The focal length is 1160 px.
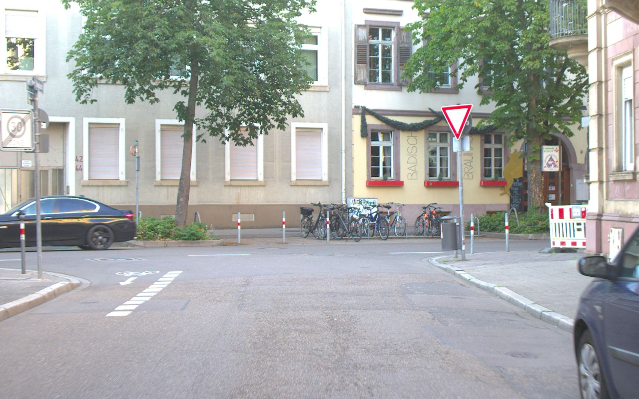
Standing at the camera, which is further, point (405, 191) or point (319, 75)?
point (405, 191)

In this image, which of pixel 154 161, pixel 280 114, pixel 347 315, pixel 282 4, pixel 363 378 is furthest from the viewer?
pixel 154 161

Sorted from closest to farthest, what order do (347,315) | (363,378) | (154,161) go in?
(363,378) < (347,315) < (154,161)

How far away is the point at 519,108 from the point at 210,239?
12.0 meters

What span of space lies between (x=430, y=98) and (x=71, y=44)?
13678mm

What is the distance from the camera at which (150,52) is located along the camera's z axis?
31.3 m

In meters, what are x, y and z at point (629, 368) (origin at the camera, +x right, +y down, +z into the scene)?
(1.72, 0.93, 6.46)

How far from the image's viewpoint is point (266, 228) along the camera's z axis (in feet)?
135

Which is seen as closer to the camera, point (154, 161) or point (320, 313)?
point (320, 313)

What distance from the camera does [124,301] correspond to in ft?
53.6

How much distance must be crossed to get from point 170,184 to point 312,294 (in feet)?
78.2

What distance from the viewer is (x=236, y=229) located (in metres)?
40.4

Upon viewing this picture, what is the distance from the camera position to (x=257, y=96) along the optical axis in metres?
36.1

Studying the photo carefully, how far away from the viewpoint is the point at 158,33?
31.1m

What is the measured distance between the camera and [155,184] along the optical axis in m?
39.8

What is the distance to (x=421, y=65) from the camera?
40.4 metres

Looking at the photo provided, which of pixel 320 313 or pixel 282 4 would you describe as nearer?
pixel 320 313

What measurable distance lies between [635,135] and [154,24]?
1495cm

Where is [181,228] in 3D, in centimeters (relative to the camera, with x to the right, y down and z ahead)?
(-405, 83, 3396)

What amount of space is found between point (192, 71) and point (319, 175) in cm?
712

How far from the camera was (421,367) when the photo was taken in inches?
391

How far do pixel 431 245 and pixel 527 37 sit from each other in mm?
9872

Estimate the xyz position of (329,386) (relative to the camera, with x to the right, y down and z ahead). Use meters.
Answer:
(0.08, 1.43, 8.91)
